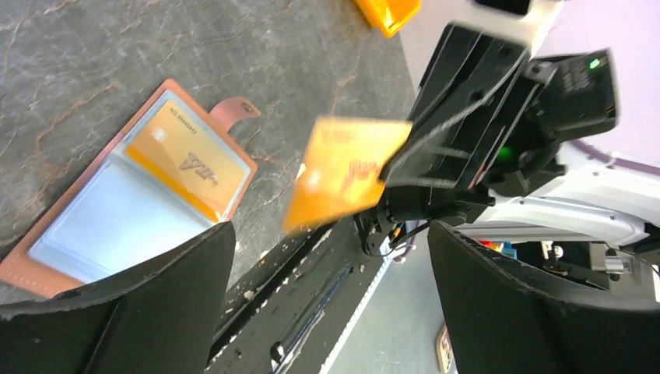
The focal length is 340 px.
how far left or right do the fingers have to go to be in line with the gold card at (353, 144)
In centimeters, please. Leave out the unit. Count right as positive.

+1.1

Is the tan credit card at (177, 151) less than 24 centimeters away from the gripper tips or not?

yes

How far is it, along the gripper's heading, from the fingertips to the gold card at (353, 144) (centimeters)? Leave out the unit.

3.6

